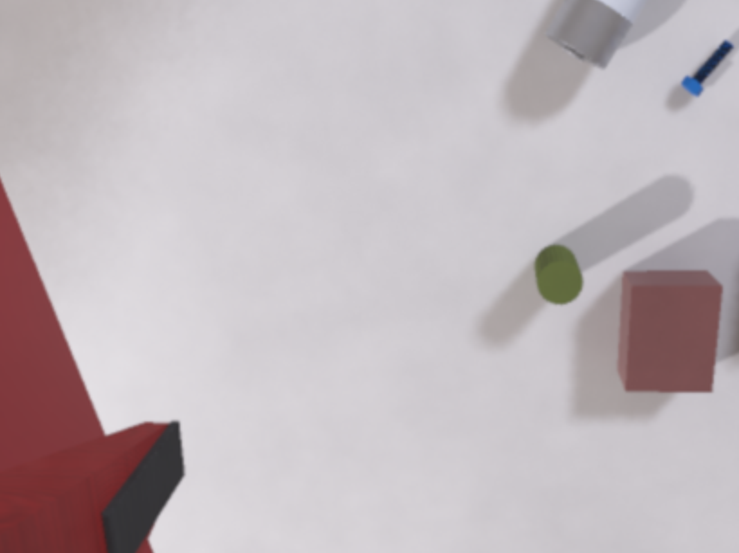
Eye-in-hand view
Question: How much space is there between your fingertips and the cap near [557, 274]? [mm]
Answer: Estimated at 178 millimetres.

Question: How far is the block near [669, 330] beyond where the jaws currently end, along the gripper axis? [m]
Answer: 0.18 metres forward.

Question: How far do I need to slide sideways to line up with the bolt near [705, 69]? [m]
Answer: Looks like 0.09 metres right.

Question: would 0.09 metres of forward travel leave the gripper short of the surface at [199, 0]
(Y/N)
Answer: Y.

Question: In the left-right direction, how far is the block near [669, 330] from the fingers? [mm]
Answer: I'd say 81 millimetres right.

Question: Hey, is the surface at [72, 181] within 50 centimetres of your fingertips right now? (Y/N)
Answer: Y.

